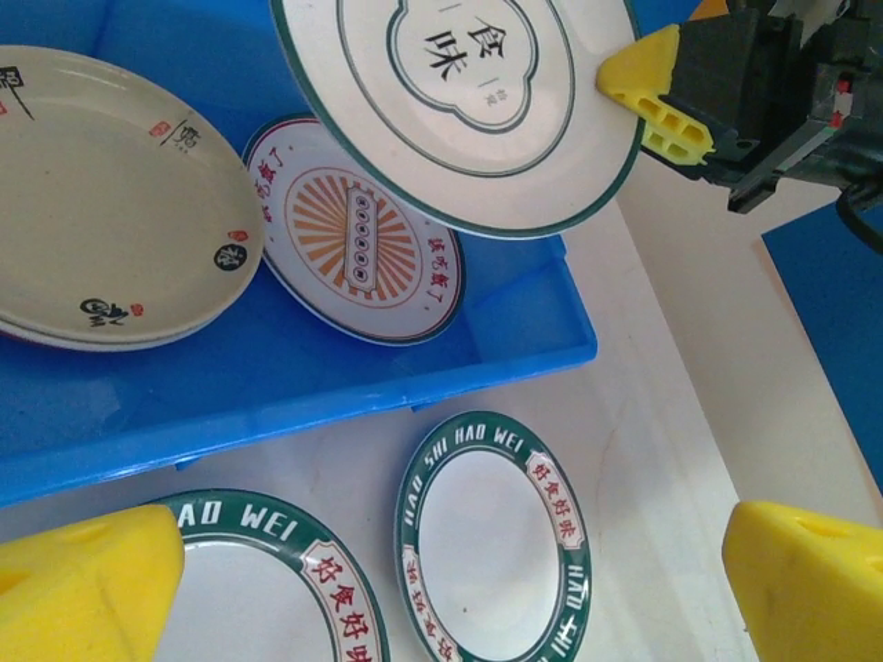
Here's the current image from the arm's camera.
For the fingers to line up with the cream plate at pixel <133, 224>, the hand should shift 15.5 cm to the left.
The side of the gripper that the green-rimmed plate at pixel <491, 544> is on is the right.
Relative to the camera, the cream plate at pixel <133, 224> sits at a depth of 26.5 cm.
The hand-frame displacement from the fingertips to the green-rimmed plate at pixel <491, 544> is 3.1 cm to the right, 21.9 cm down and 20.0 cm forward.
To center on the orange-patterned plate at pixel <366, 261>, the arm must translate left.
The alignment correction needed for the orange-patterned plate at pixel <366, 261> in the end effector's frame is 5.6 cm to the left and 4.7 cm down.
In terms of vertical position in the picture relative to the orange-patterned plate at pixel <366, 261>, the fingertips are further down.
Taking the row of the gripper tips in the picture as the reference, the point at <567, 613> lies below it.
